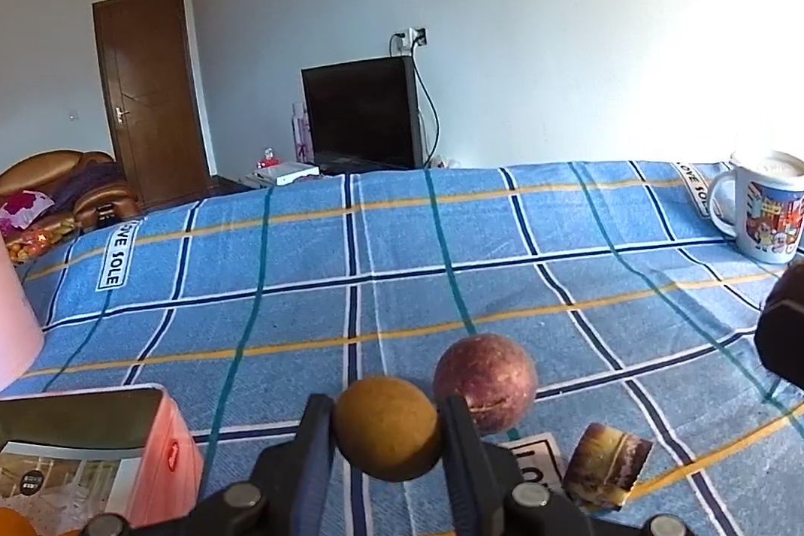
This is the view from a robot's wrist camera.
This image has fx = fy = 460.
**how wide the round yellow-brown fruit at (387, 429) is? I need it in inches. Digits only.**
1.0

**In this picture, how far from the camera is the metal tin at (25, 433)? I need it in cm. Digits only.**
20.3

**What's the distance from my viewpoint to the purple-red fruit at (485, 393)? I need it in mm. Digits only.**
195

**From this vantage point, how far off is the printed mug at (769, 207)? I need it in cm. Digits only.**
31.4

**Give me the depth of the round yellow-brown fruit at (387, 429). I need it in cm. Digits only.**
10.4

